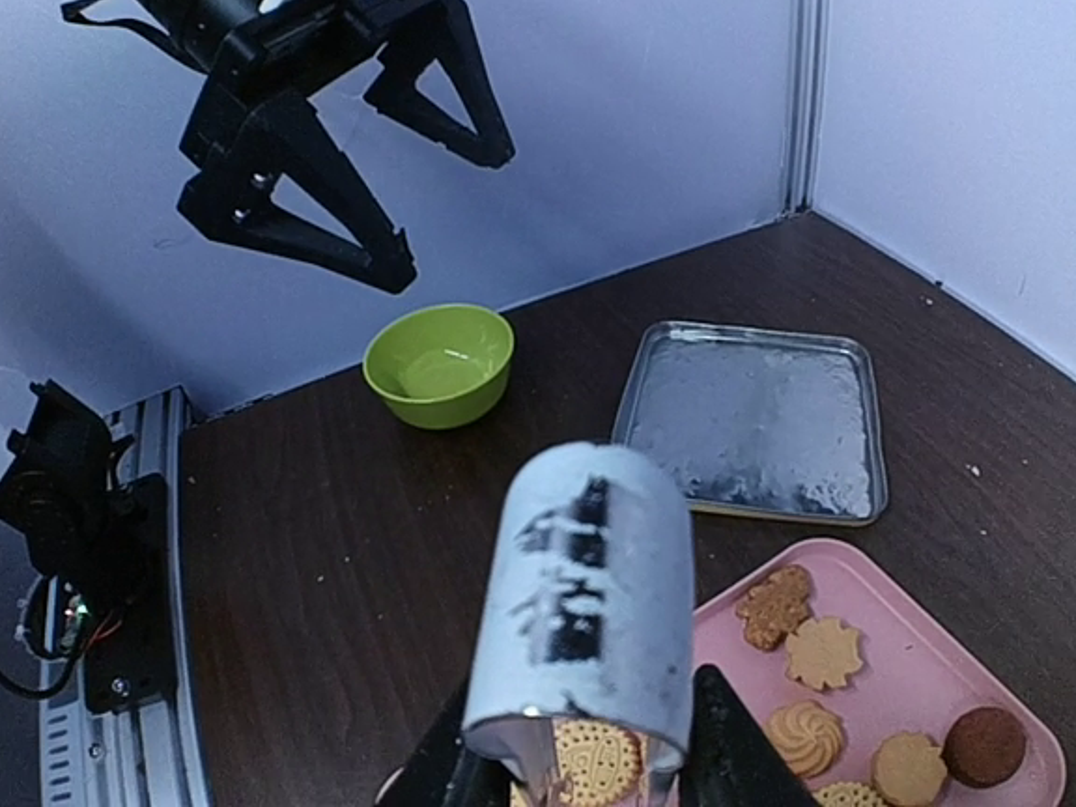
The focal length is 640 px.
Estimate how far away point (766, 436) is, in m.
0.430
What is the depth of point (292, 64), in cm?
18.9
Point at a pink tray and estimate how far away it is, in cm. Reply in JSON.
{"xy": [921, 680], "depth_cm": 27.7}
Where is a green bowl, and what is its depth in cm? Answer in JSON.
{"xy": [436, 367], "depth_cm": 49.6}
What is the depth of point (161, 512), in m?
0.394
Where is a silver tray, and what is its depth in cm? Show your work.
Location: (759, 419)
Edge pixels: (619, 409), (881, 435)
Span in pixels = sqrt((881 - 619)**2 + (435 - 409)**2) = 263 px
Physical span ~ 19.2 cm
Distance = focal length * physical span / span in pixels = 640 * 19.2 / 263 = 46.7 cm
